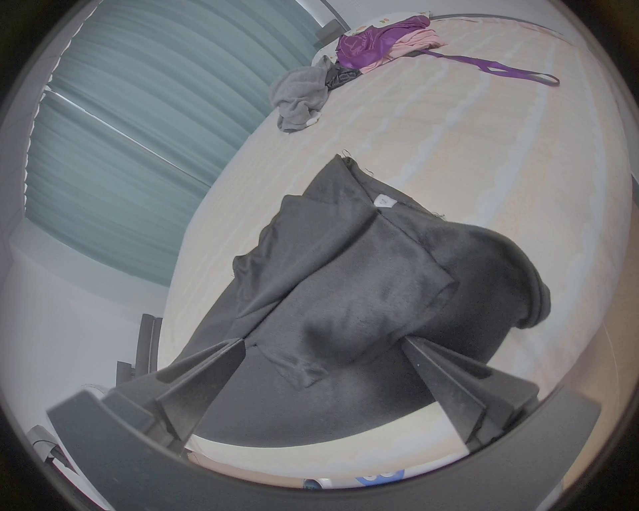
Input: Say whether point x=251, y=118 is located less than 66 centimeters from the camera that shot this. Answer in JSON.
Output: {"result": false}
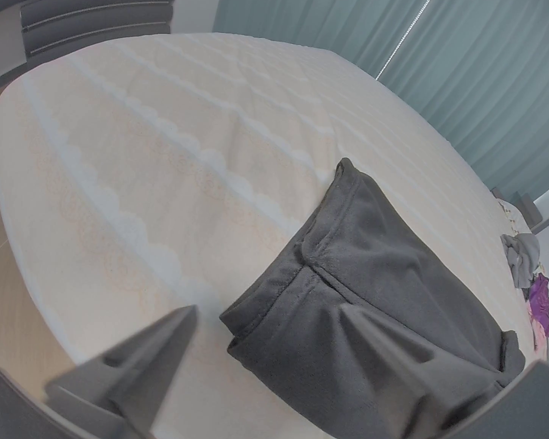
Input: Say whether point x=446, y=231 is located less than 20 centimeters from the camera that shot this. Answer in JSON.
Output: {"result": false}
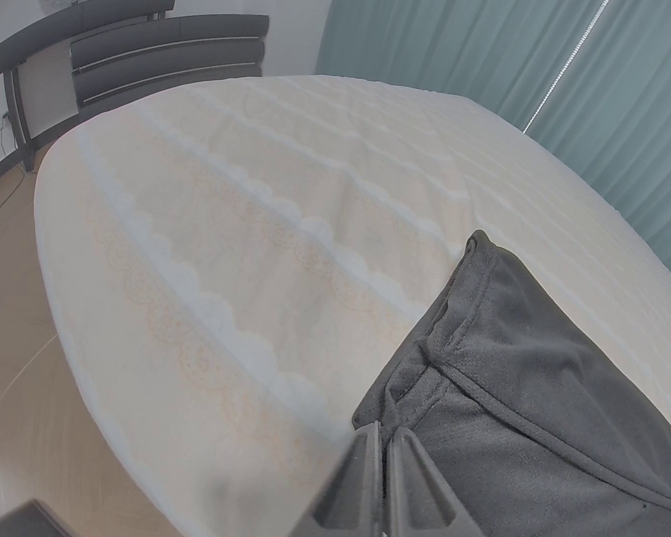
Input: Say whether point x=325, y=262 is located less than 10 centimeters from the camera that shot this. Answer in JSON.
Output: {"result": false}
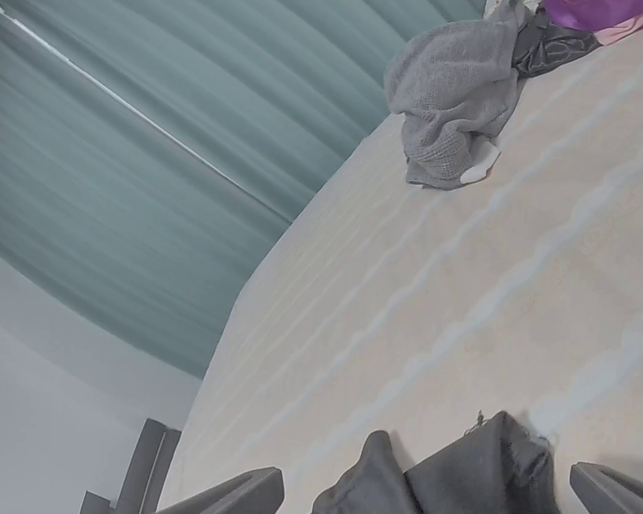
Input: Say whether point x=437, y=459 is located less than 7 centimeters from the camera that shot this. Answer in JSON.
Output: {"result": false}
